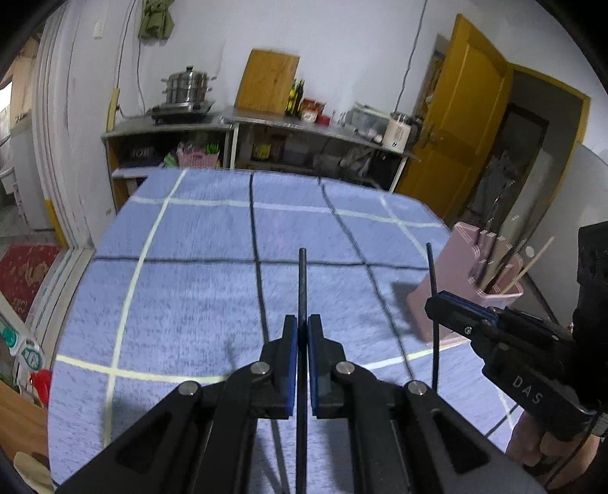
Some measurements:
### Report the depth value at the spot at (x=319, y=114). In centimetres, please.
129.8 cm

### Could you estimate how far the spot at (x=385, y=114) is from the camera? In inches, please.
46.6 in

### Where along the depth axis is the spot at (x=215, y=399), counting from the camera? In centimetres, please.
6.5 cm

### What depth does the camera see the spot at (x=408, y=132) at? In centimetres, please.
110.9 cm

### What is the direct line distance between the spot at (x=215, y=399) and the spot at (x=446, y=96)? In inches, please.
69.7 in

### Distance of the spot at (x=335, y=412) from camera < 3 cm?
No

